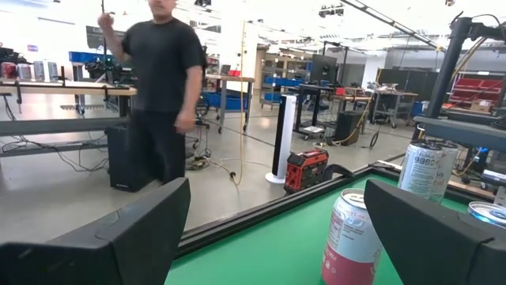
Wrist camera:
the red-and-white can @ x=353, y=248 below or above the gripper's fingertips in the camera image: below
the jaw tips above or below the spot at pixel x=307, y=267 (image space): above
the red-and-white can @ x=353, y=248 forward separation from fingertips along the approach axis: 13.1 centimeters
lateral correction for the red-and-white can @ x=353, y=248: right
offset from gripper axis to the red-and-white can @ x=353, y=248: 9.9 centimeters right and 14.9 centimeters down
